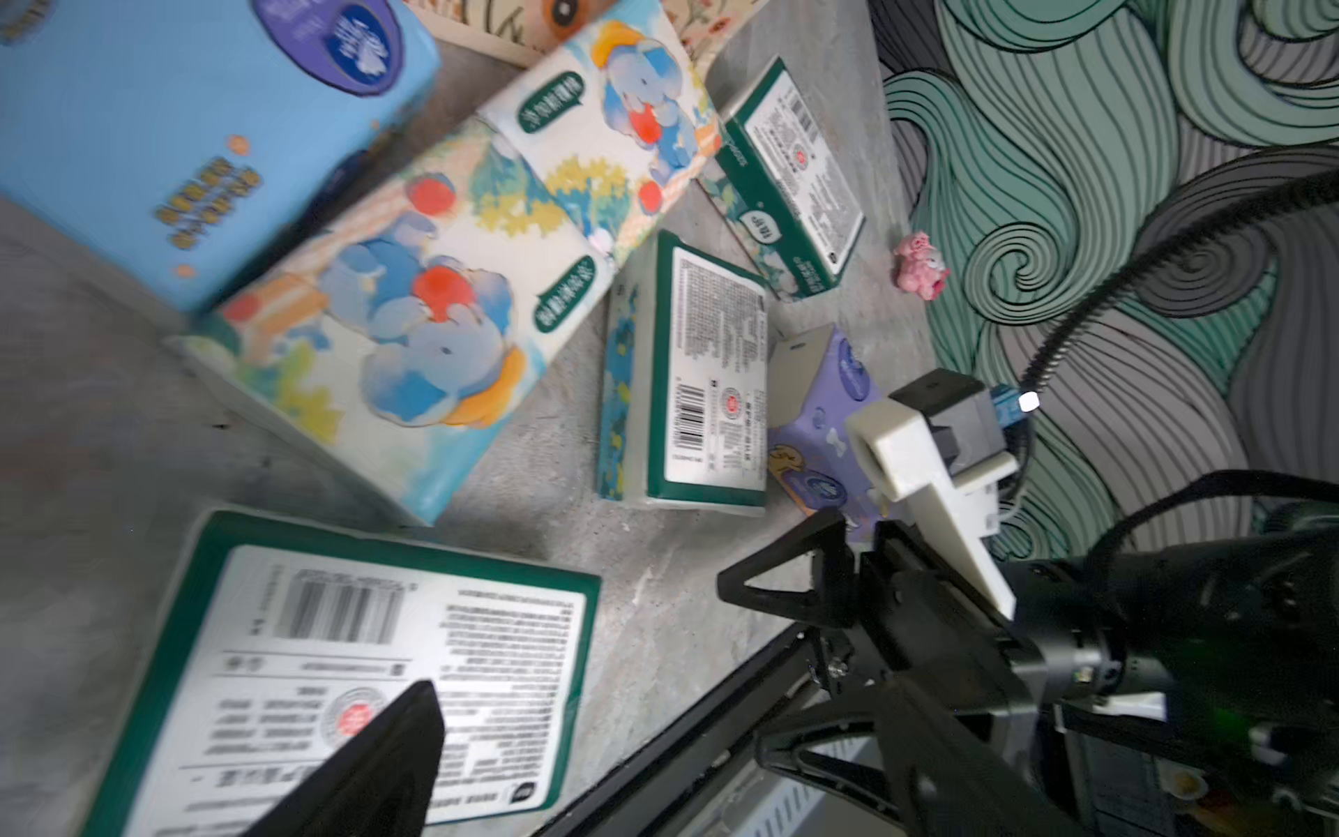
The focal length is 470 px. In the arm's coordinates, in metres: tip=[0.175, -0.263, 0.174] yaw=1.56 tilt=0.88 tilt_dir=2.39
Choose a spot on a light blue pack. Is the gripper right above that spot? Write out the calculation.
Light blue pack: at (192, 120)
Spot straight below the gripper: (478, 601)
Gap right in the image ≈ -0.093 m
Gap up in the image ≈ 0.144 m
Image right, in the arm's axes = (cos(yaw), sin(yaw)) = (cos(1.56), sin(1.56)) = (0.011, 1.000)
Image up, in the arm's axes = (-sin(yaw), cos(yaw)) = (-1.000, 0.011)
Move = gap right * image right + gap up * image up = -0.093 * (0.011, 1.000) + 0.144 * (-1.000, 0.011) = (-0.145, -0.091) m
Target = tip + move = (0.175, -0.263) + (-0.145, -0.091) = (0.030, -0.354) m
Distance to move = sqrt((-0.145)^2 + (-0.091)^2) = 0.171 m
Lined up (within 0.02 m)? 0.171 >= 0.02, so no
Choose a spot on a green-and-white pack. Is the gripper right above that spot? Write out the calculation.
Green-and-white pack: at (774, 181)
Spot straight below the gripper: (478, 601)
Gap right in the image ≈ 0.192 m
Gap up in the image ≈ 0.244 m
Image right, in the arm's axes = (cos(yaw), sin(yaw)) = (cos(1.56), sin(1.56)) = (0.011, 1.000)
Image up, in the arm's axes = (-sin(yaw), cos(yaw)) = (-1.000, 0.011)
Move = gap right * image right + gap up * image up = 0.192 * (0.011, 1.000) + 0.244 * (-1.000, 0.011) = (-0.242, 0.195) m
Target = tip + move = (0.175, -0.263) + (-0.242, 0.195) = (-0.067, -0.068) m
Distance to move = sqrt((-0.242)^2 + 0.195^2) = 0.311 m
Lined up (within 0.02 m)? 0.311 >= 0.02, so no
